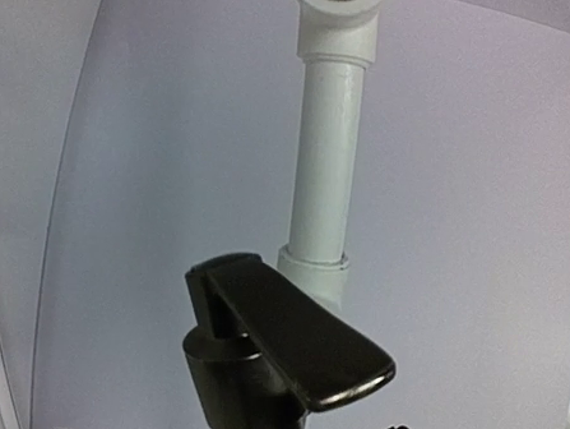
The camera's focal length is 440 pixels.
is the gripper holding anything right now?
no gripper can be clearly seen in the photo, so it doesn't look like anything is being held.

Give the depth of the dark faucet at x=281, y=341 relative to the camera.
About 83 mm

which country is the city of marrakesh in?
morocco

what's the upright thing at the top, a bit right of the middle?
a white plastic pipe

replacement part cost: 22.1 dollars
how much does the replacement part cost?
the replacement part costs 22.1 dollars.

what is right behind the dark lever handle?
a white pipe with fittings

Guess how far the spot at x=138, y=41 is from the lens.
About 681 mm

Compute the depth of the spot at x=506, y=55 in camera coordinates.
About 698 mm

